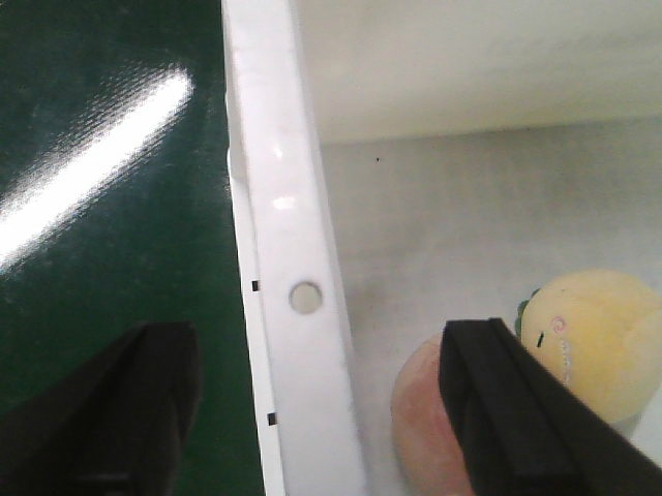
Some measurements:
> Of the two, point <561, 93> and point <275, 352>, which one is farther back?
point <561, 93>
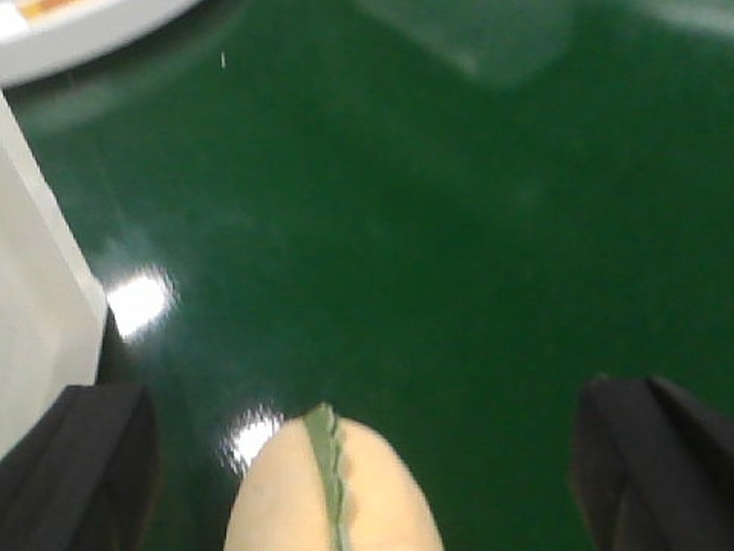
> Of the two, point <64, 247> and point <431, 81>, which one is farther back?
point <431, 81>
